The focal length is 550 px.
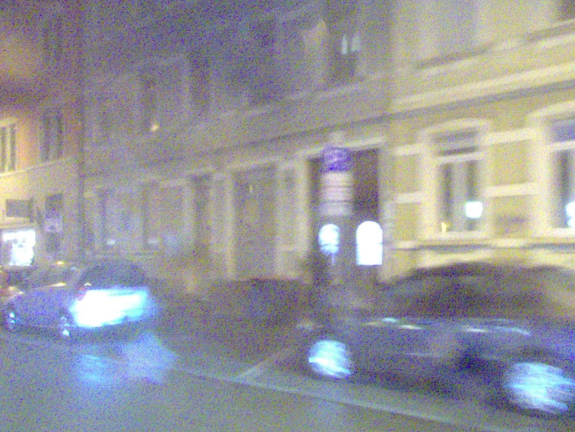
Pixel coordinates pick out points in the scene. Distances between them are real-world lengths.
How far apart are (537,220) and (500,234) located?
729mm

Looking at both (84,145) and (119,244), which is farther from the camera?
(84,145)

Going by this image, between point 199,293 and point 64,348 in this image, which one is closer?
point 64,348

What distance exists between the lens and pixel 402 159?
11.3 meters

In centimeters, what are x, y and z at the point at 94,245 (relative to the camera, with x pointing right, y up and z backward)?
(-653, -103, -2047)

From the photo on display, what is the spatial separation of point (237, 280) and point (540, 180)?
340 inches

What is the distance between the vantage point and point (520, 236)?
942cm

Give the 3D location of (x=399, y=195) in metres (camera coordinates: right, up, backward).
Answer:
(2.35, 0.43, -11.34)

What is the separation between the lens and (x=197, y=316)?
51.9ft

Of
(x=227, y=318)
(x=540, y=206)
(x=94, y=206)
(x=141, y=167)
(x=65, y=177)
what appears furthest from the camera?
(x=65, y=177)

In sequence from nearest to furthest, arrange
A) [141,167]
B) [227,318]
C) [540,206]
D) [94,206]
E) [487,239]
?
[540,206], [487,239], [227,318], [141,167], [94,206]

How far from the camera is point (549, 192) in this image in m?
9.28

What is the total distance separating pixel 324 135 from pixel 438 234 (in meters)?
3.66

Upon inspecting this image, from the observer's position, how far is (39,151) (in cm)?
2362

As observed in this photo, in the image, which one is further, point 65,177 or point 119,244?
point 65,177

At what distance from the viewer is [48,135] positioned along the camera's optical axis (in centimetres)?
2380

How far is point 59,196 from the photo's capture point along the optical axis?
22171 millimetres

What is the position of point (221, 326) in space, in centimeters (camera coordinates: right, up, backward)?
(-150, -253, -1330)

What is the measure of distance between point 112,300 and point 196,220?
5.45 metres

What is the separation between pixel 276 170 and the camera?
46.5ft

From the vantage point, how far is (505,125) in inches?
383

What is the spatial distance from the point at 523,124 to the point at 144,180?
12250 millimetres

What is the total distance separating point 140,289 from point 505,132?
788cm
